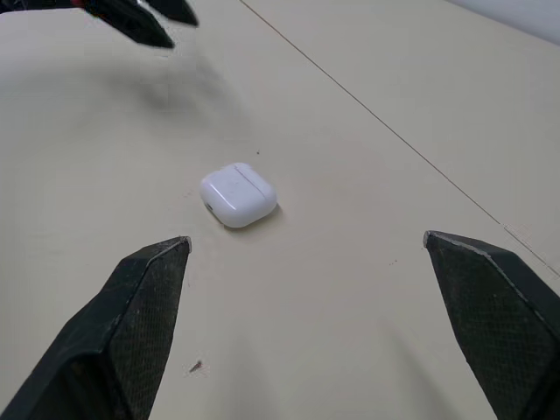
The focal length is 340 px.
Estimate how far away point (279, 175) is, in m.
0.272
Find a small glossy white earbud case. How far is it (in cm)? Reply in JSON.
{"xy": [236, 192], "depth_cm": 23.0}
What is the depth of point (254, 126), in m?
0.320
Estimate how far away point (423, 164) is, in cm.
29.4
